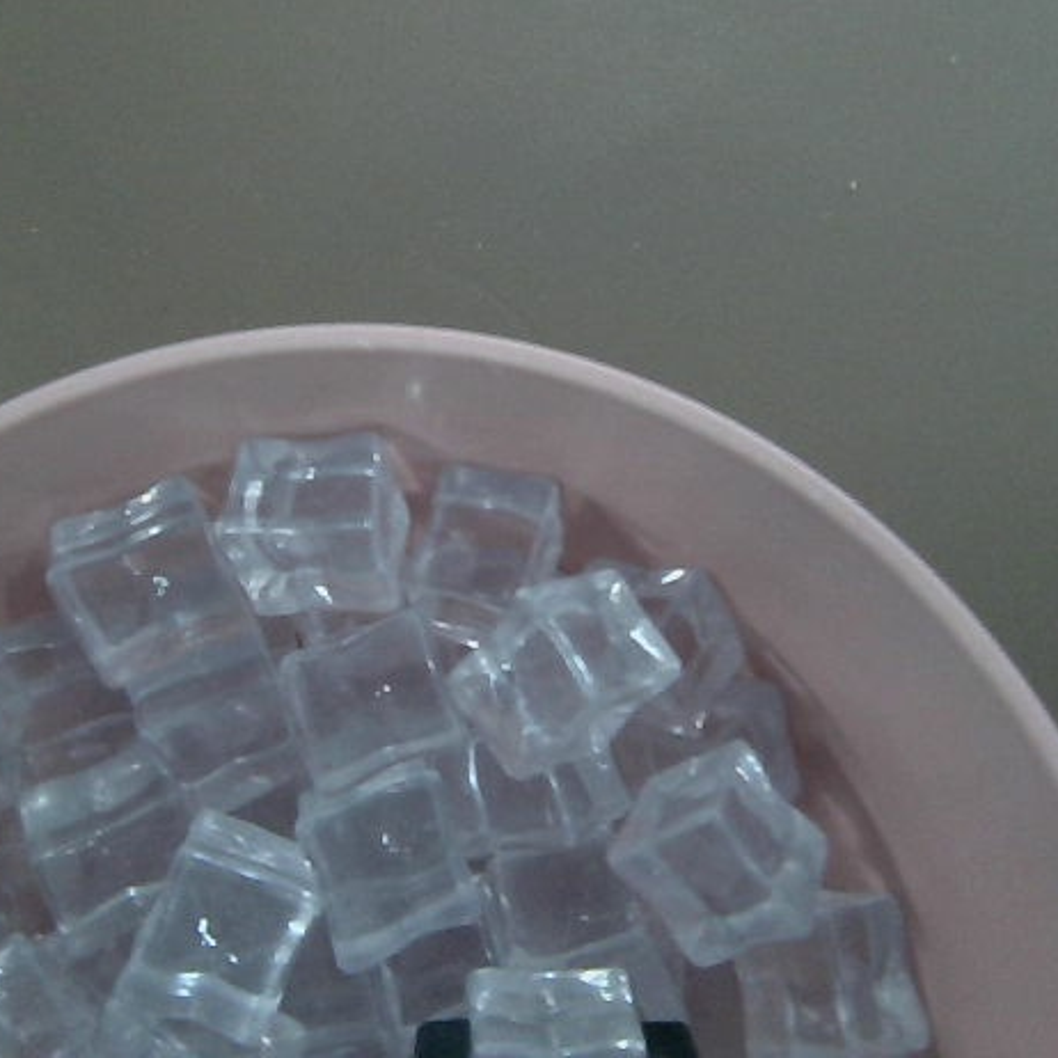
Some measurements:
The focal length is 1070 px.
the ice at [724, 862] width - 30 millimetres
the ice at [724, 862] distance from lens - 156 millimetres
